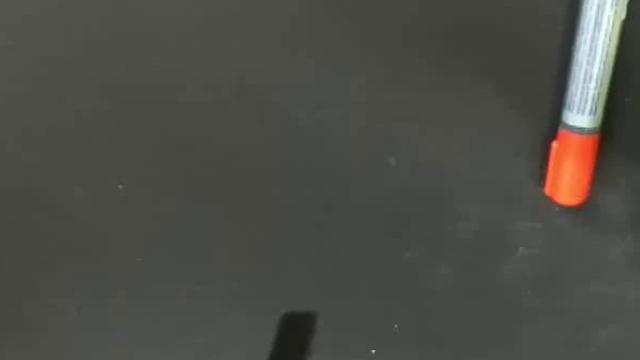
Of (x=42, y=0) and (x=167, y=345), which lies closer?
(x=42, y=0)

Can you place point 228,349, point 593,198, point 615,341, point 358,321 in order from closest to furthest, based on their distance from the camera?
point 593,198, point 615,341, point 358,321, point 228,349

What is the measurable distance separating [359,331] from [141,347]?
0.134 metres

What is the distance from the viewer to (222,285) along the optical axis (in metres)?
0.433

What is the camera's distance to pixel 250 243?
0.417m

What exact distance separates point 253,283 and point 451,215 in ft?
0.382

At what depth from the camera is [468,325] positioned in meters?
0.408

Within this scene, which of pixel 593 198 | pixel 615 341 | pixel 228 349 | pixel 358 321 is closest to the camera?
pixel 593 198

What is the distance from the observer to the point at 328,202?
39.5cm

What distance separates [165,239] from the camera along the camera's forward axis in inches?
16.87

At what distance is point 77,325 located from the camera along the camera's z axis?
0.470 m

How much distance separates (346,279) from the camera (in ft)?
1.355

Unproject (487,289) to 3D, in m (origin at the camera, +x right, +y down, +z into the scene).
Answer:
(0.086, 0.056, 0.396)

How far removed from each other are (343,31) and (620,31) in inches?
4.62

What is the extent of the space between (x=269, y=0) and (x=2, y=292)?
0.245 metres

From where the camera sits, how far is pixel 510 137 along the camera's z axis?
0.358m

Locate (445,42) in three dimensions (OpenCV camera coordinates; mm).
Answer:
(55, -60, 347)

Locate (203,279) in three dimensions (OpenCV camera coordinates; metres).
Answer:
(-0.063, 0.055, 0.434)

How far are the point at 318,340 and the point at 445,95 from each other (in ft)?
0.527

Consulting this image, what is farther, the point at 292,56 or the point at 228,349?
the point at 228,349

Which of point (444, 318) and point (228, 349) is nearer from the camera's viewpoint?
point (444, 318)

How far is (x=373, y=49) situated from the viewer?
0.356 meters

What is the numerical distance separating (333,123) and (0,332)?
258 mm
